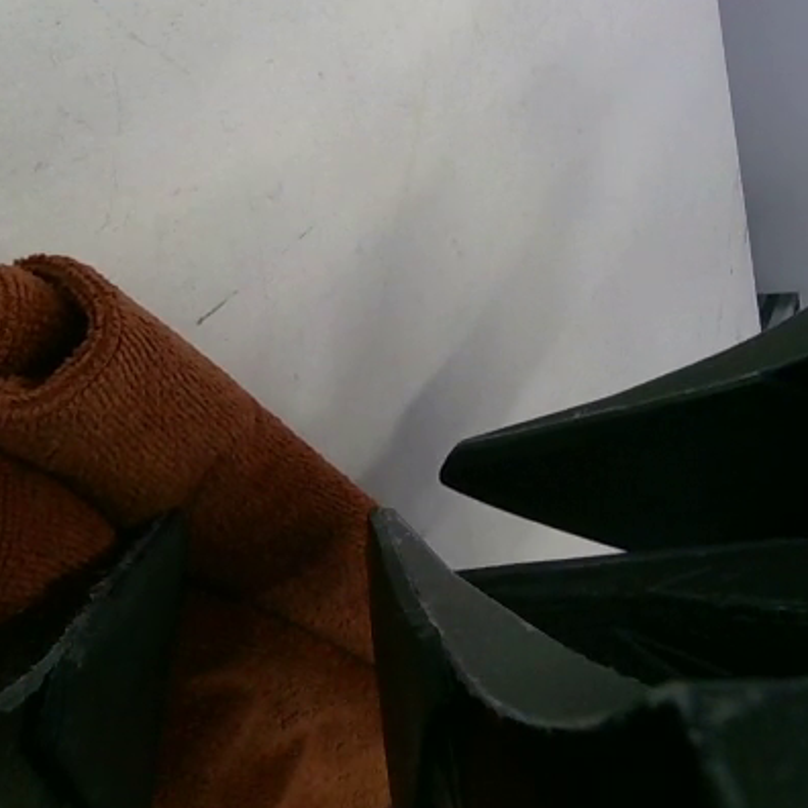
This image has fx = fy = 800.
Operator: Distance, please: fingertips to the brown cloth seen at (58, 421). Report lengths in millimeters. Leave out the unit.
Robot: 54
